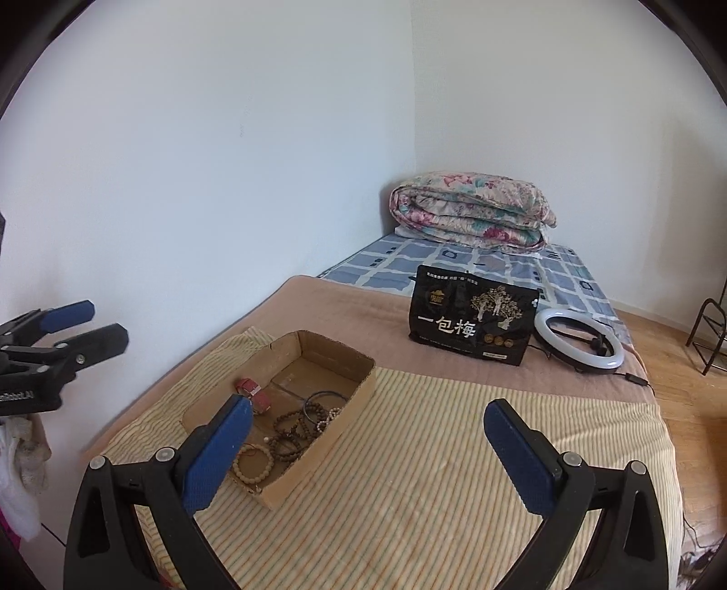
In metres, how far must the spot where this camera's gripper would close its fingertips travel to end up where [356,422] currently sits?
0.283

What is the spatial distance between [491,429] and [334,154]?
36.89 inches

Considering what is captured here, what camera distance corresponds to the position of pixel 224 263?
0.566 m

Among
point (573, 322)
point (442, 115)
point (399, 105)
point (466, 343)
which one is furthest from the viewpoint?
point (442, 115)

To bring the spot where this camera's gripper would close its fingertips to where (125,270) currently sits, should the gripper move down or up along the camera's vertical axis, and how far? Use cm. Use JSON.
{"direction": "up", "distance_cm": 11.5}

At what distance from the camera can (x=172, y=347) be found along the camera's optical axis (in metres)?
0.481

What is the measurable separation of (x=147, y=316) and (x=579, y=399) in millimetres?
807

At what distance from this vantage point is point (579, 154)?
1.031 m

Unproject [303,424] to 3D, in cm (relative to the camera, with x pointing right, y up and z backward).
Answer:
(-8.7, -15.5, -36.9)

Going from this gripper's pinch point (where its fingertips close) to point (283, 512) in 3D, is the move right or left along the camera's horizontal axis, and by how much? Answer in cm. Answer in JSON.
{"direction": "left", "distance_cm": 9.7}

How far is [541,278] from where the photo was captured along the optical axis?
2.872 feet

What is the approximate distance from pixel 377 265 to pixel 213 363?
25.61 inches

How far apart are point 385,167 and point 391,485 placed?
1.262 metres

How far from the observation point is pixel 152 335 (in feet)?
1.419

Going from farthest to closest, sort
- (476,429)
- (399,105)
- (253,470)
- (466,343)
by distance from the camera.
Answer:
(399,105) > (466,343) > (476,429) > (253,470)

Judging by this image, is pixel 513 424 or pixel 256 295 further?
pixel 256 295

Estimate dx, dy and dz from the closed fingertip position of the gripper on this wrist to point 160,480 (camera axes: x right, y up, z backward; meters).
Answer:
(-0.058, -0.009, 0.077)

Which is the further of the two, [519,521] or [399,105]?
[399,105]

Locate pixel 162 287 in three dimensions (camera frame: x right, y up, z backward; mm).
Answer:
(-390, 54, -437)

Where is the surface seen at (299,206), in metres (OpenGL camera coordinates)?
(-0.188, 0.312, -0.746)

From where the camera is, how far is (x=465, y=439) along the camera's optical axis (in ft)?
1.145

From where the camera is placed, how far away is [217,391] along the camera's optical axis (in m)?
0.359

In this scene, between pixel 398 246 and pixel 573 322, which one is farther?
pixel 398 246

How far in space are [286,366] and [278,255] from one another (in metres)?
0.366

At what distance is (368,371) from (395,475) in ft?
0.544

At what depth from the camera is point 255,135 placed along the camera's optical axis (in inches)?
20.74

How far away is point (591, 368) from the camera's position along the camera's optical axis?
16.51 inches
